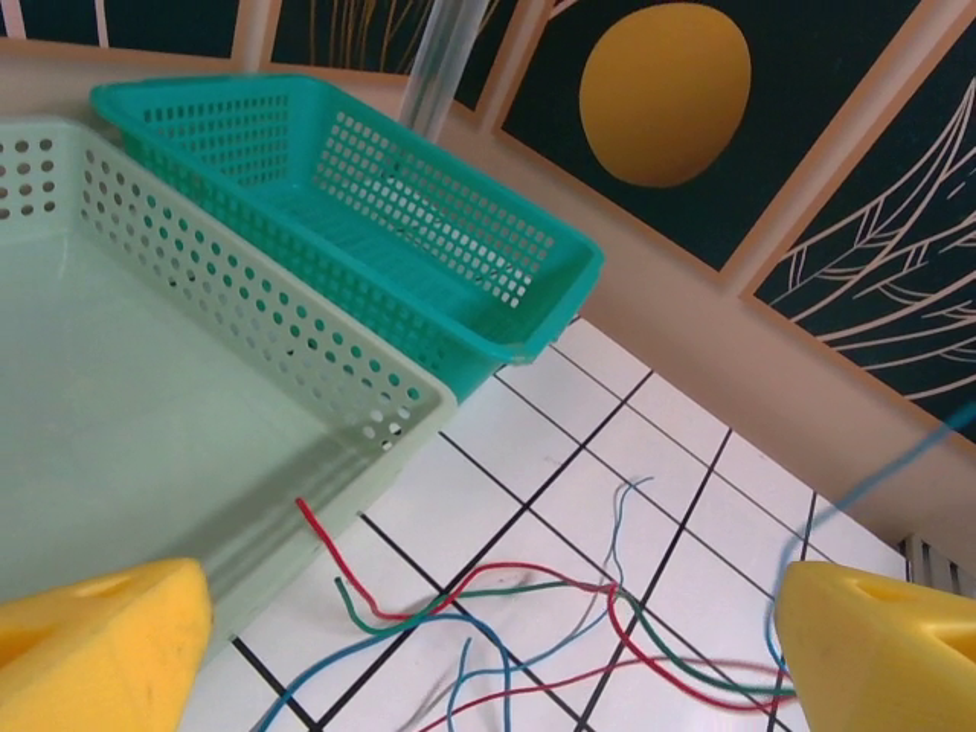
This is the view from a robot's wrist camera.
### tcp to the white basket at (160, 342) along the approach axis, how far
about 29.1 centimetres

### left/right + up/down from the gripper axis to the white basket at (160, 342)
21.7 centimetres left, 8.7 centimetres down

